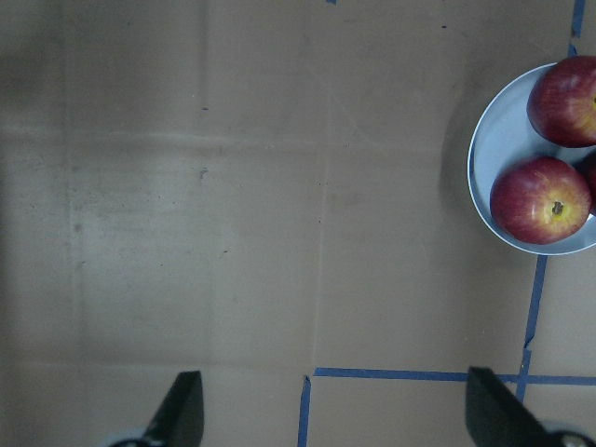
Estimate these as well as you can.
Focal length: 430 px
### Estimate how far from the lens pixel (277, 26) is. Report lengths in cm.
40.1

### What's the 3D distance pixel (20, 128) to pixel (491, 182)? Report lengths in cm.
46.0

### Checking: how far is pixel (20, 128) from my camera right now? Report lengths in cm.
41.0

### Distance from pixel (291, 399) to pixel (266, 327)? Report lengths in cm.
8.8

